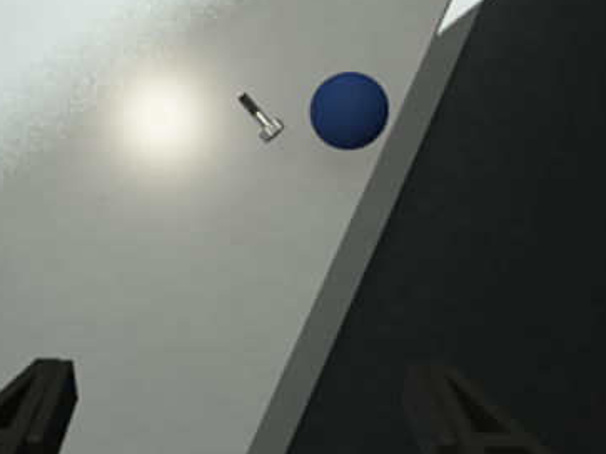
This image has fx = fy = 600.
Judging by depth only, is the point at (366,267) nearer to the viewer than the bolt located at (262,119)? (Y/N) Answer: N
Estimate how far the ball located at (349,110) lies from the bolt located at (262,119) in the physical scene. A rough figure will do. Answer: 5cm
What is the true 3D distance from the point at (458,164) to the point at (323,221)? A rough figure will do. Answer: 65cm
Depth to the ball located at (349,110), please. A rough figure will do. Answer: 29cm
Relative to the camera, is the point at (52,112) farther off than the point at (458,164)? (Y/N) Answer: N
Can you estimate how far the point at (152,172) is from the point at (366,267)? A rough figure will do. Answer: 93cm
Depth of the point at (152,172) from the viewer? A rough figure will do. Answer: 31cm
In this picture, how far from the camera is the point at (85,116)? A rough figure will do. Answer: 31cm
